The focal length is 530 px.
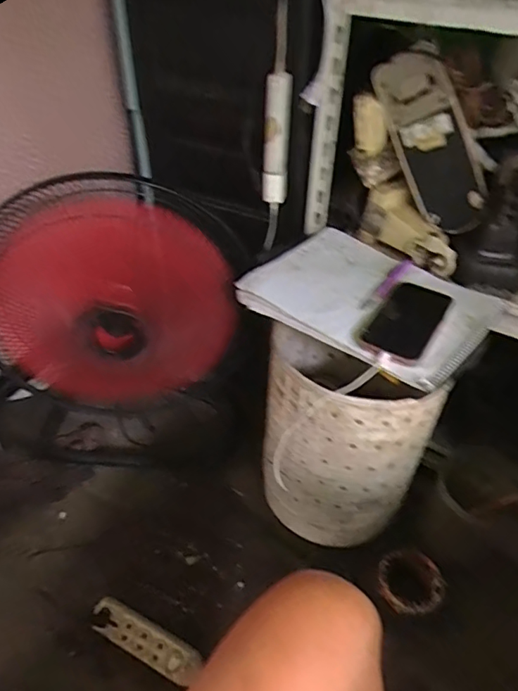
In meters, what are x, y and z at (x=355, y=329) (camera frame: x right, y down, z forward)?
(0.122, -0.020, 0.669)

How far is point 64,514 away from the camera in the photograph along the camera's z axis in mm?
943

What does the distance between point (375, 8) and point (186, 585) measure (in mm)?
878

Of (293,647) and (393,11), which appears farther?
(393,11)

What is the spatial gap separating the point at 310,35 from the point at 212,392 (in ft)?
1.997

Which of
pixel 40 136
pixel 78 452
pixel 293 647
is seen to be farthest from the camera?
pixel 78 452

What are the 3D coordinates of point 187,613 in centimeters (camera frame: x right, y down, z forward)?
(-10.9, 40.7, 80.0)

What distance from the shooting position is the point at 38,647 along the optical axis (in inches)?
29.82

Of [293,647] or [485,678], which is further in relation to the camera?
[485,678]

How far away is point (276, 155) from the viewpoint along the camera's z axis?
77.4 centimetres

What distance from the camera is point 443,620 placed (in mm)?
811

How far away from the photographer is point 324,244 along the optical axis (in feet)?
2.683

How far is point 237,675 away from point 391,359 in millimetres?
365

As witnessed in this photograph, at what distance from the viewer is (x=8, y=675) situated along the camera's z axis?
73.1cm

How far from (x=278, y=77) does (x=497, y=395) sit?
698mm

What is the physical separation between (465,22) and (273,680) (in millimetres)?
735

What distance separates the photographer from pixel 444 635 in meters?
0.800

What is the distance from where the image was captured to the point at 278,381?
0.740 meters

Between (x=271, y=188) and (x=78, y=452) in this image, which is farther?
(x=78, y=452)

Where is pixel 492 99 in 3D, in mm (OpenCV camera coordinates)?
(368, -388, 830)

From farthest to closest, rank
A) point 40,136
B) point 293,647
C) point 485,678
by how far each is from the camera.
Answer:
point 485,678 → point 40,136 → point 293,647

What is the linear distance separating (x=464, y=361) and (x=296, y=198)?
390 millimetres

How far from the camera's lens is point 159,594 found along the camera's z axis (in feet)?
2.683
